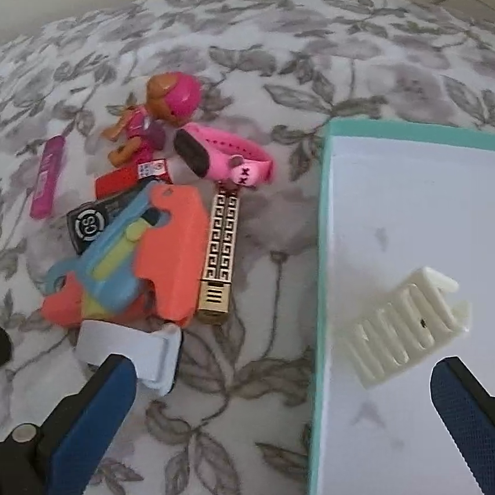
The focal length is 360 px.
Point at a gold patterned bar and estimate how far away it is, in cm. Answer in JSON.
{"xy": [221, 262], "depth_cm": 17.9}
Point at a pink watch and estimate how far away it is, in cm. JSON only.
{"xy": [225, 158], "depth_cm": 18.9}
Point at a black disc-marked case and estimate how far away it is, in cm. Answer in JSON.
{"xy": [98, 219], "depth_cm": 18.4}
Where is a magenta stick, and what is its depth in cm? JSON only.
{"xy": [48, 177], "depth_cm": 23.3}
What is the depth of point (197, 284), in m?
0.17
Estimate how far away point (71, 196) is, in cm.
23.4
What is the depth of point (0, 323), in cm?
19.0
